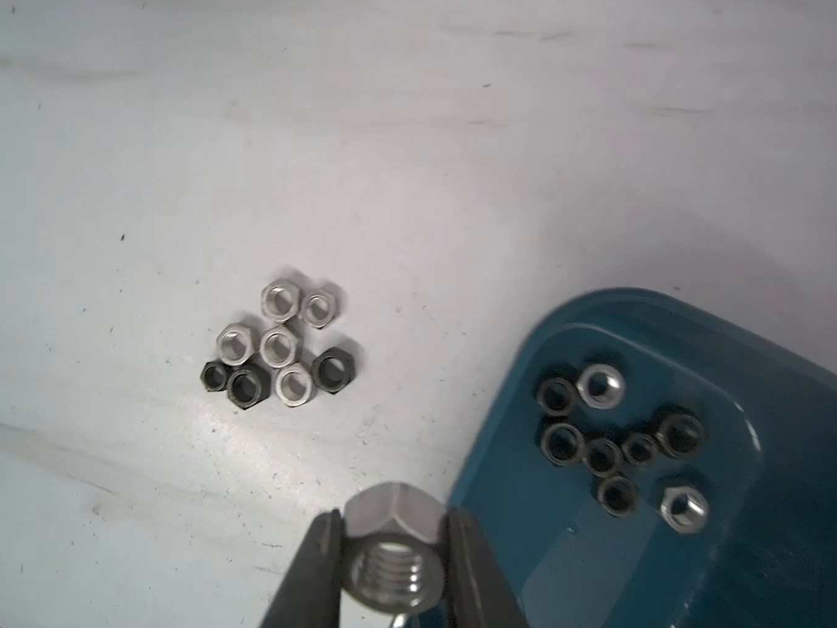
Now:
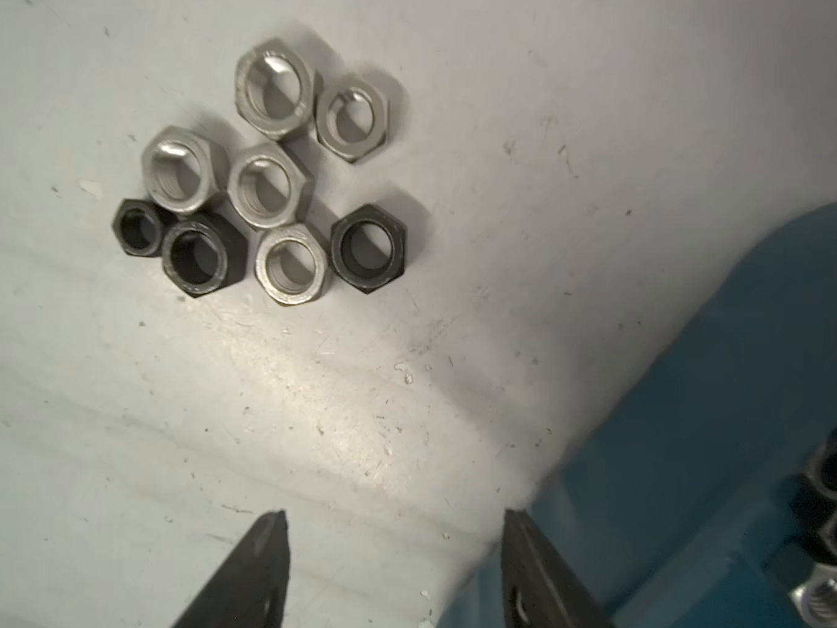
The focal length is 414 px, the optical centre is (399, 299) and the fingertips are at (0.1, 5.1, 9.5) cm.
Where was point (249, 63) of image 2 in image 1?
[267, 291]
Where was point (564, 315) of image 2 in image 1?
[443, 392]
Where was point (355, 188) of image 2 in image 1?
[324, 340]
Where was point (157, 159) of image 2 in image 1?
[224, 341]
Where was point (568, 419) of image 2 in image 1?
[458, 453]
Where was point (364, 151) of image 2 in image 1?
[326, 323]
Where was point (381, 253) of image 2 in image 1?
[340, 371]
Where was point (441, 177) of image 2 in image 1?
[366, 329]
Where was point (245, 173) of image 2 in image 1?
[268, 341]
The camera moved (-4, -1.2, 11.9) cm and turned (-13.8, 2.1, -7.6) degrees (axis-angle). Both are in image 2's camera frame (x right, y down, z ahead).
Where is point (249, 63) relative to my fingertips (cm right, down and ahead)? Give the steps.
Match in image 1: (267, 291)
Lens distortion: small, but non-square pixels can throw off triangulation
Depth ≈ 12.1 cm
Right of the camera ≈ -4.4 cm
Down from the camera ≈ -6.5 cm
From the fingertips = (right, down, depth) - fingertips = (-4.4, -6.5, 12.1) - (0.1, 5.1, 9.5) = (-4.5, -11.6, 2.6) cm
Between the fingers? no
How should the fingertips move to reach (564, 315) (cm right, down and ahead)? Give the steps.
Match in image 1: (443, 392)
Lens distortion: small
Corrected for the turn = (443, 392) rotated by (13.8, -2.1, 7.6) degrees = (421, 295)
Parallax in x = 421 - 564 = -143 px
Pixels from centre = 421 - 399 = 22 px
Depth = (focal length * move right - pixels from centre * move ahead) / parallax = (414 * (-4) - 22 * 11.9) / (-143) = (-1656 - 261.8) / (-143) = -1917.8 / (-143) = 13.4 cm
Right of the camera = (x - centre x) * depth / focal length = (564 - 399) * 13.4 / 414 = 5.3 cm
Down from the camera = (y - centre y) * depth / focal length = (315 - 299) * 13.4 / 414 = 0.5 cm
From the fingertips = (right, down, depth) - fingertips = (5.3, 0.5, 13.4) - (0.1, 5.1, 9.5) = (5.2, -4.6, 3.9) cm
Between the fingers? no
